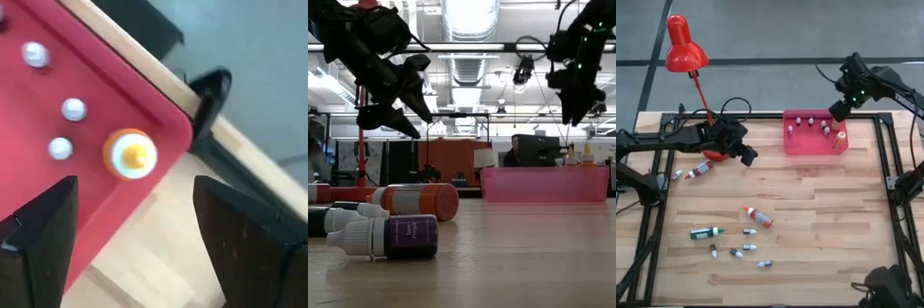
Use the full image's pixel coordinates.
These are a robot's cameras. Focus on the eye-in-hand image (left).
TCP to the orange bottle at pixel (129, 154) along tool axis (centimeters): 6.7
